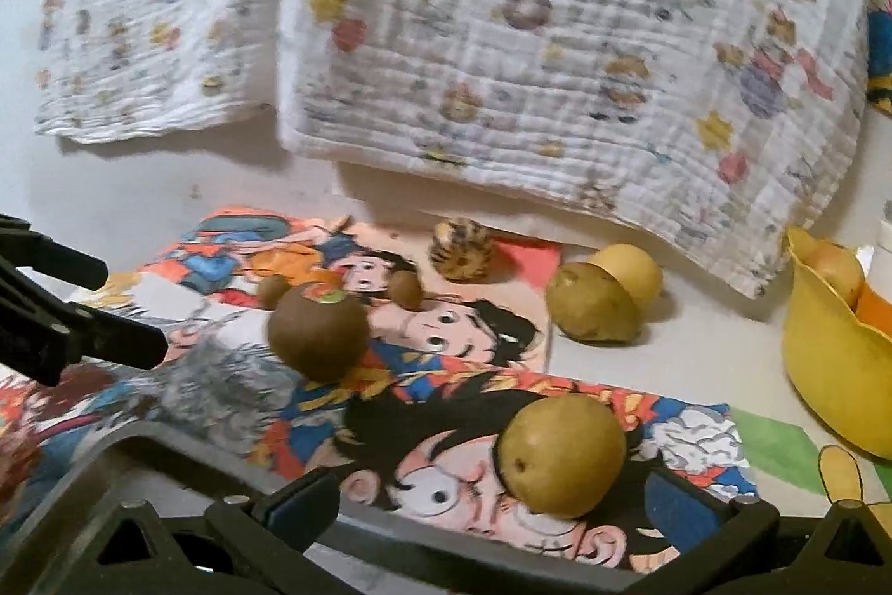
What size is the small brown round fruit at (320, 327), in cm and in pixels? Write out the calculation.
Physical size ≈ 5.3 cm
Opposite edges: (295, 370), (343, 291)
Size in the image = √((343 − 295)² + (370 − 291)²) = 92 px
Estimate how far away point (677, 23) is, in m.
0.259
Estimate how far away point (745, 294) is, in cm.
36.8
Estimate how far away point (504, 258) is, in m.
0.405
